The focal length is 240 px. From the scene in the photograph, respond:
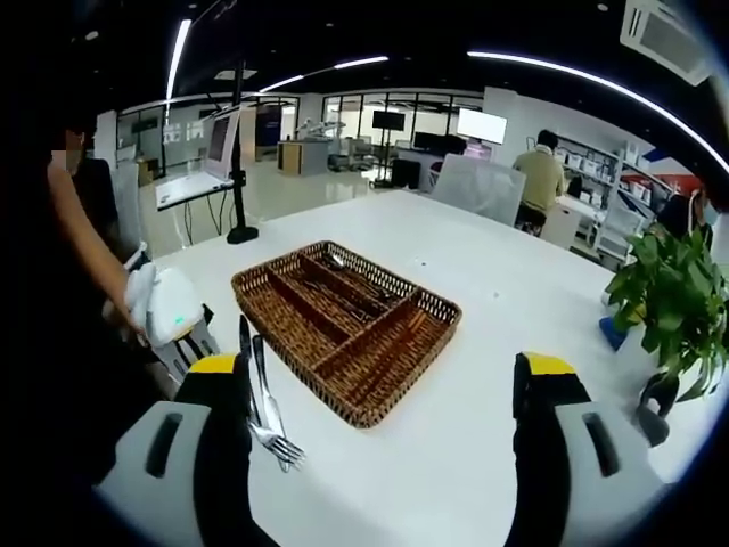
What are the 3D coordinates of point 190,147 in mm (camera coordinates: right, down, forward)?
(-4553, -2588, 4138)

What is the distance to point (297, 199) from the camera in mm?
3530

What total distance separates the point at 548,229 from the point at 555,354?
2.48 m

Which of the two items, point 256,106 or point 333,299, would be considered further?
point 256,106

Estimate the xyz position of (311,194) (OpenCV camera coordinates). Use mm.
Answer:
(-1090, -984, 3809)

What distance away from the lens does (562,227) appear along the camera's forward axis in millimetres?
2129

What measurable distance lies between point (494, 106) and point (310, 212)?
5381mm

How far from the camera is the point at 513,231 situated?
94.2 centimetres

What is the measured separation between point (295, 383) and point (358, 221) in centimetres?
62.8

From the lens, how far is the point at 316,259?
0.54 m

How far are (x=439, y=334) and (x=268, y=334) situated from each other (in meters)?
0.28

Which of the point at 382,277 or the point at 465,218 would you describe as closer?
the point at 382,277

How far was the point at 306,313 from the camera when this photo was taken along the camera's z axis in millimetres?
387

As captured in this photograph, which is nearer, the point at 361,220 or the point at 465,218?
the point at 361,220

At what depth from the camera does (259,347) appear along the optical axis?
32.9cm

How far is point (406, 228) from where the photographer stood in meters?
0.83

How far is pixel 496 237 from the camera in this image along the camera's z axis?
860 millimetres
